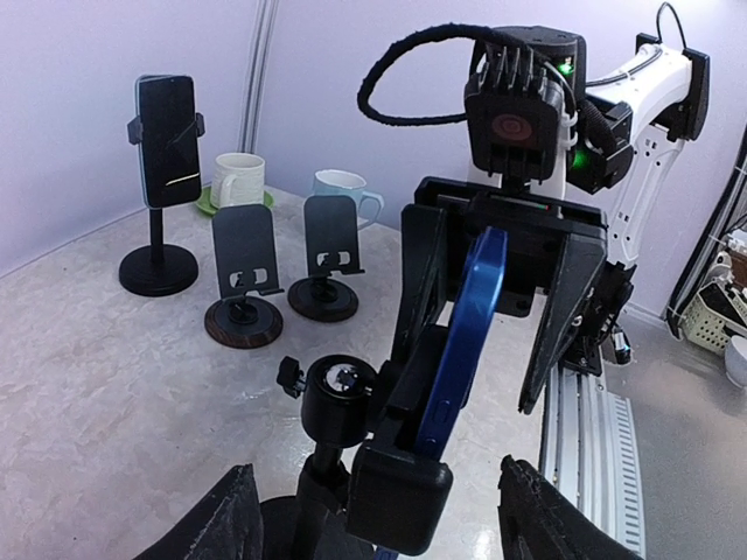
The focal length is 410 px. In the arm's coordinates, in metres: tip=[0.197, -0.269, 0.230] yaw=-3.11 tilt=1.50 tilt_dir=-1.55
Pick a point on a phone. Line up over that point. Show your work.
Phone: at (469, 315)
Spot straight below the gripper: (379, 484)
Gap right in the picture ≈ 0.011 m
Gap up in the picture ≈ 0.016 m
Picture right, in the arm's axes = (cos(yaw), sin(yaw)) = (cos(-3.11), sin(-3.11)) = (-1.000, -0.032)
Picture up, in the arm's axes = (-sin(yaw), cos(yaw)) = (0.032, -1.000)
Move = gap right · picture right + gap up · picture up = 0.011 · (-1.000, -0.032) + 0.016 · (0.032, -1.000) = (-0.010, -0.016) m
Goal = tip + move = (0.197, -0.269) + (-0.010, -0.016) = (0.187, -0.285) m
Length of the move = √((-0.010)² + (-0.016)²) = 0.019 m
Lined up before moving (within 0.02 m)? 0.019 < 0.02, so yes
